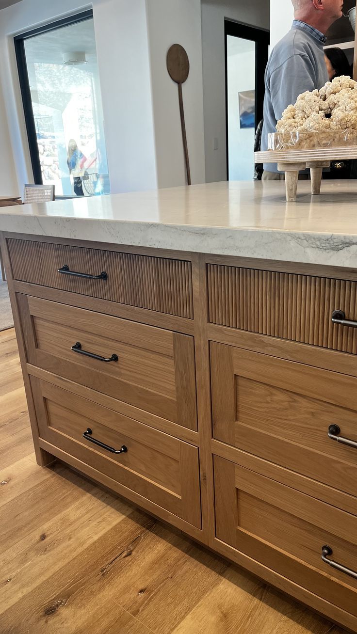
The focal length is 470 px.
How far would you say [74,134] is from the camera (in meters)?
5.05

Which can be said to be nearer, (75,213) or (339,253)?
(339,253)

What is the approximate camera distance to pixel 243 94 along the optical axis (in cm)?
537

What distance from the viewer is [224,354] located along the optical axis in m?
0.93

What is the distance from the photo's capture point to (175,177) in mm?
4285

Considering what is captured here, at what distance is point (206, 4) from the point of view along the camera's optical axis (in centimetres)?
425

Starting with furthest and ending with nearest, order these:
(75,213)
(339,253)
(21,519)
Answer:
1. (21,519)
2. (75,213)
3. (339,253)

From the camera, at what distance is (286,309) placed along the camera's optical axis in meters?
0.81

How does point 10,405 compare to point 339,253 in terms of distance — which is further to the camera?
point 10,405

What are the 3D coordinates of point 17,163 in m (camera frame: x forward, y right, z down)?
(5.64, -1.93, -1.84)

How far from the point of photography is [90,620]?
42.0 inches

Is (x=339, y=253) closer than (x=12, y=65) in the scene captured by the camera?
Yes

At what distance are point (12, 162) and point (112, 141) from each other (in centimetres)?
199

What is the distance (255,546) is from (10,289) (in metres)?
1.00

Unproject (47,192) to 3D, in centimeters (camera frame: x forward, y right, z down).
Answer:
(375, -105, -99)

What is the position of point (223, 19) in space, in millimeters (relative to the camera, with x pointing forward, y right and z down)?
(4457, 430, -2819)

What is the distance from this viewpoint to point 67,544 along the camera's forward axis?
1297 millimetres

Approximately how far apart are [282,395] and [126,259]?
451mm

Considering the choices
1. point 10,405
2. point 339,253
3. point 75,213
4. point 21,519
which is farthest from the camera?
point 10,405

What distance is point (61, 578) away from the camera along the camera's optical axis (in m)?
1.19

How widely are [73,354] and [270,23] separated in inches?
76.1

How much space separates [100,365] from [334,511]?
66 cm

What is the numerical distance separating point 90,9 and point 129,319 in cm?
432
